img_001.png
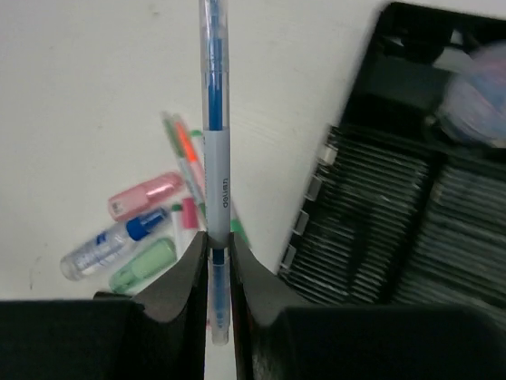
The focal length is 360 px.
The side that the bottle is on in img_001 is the left.
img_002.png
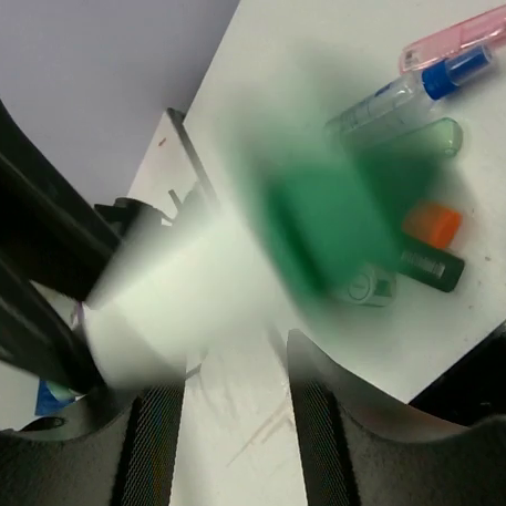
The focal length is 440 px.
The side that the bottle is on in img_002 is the right.
